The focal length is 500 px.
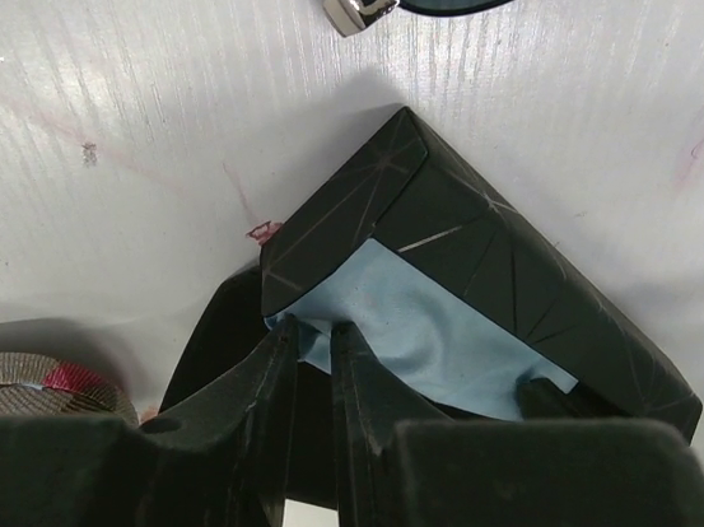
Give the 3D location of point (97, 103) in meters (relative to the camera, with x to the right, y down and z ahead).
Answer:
(-0.054, -0.034, 0.103)

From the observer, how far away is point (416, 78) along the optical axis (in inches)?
4.37

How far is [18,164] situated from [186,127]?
3.9 centimetres

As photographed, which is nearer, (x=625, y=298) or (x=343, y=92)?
(x=343, y=92)

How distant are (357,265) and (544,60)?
0.215 ft

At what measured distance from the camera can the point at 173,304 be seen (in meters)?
0.145

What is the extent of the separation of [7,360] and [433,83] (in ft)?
0.421

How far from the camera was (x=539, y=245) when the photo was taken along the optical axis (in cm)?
12.3

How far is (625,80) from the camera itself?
0.120 m

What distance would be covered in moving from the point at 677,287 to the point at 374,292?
11.4 centimetres

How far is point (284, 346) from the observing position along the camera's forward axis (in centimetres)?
11.7

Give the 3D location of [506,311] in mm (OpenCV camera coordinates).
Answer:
(38, 12, 123)

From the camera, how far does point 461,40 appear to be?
0.351 ft

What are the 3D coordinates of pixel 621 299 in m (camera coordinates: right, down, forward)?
(0.095, 0.013, 0.177)

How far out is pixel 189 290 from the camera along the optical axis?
0.142 meters

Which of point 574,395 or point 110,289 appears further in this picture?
point 574,395

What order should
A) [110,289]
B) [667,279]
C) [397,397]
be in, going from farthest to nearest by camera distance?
[667,279]
[110,289]
[397,397]

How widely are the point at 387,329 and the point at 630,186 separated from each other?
0.080 metres

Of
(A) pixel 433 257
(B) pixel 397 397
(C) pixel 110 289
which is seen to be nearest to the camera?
(B) pixel 397 397

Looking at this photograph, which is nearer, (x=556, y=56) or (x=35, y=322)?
(x=556, y=56)

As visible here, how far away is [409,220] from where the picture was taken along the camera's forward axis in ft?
0.341

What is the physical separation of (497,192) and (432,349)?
0.056 m

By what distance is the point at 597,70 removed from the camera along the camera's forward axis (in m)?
0.117
